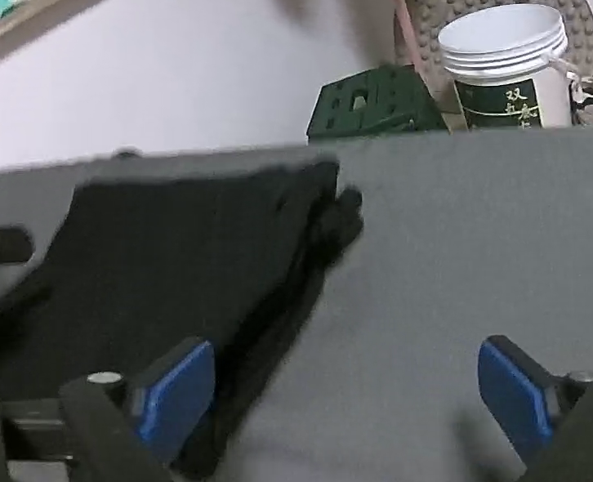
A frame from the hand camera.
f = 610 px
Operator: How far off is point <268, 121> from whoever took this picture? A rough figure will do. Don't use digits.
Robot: One hundred seventeen centimetres
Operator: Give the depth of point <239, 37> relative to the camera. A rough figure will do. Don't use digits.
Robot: One hundred nine centimetres
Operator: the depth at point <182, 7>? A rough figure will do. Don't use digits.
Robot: Ninety-six centimetres
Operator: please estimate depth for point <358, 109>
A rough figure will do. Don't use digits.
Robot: One hundred three centimetres
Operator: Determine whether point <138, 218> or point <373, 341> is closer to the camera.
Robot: Point <373, 341>
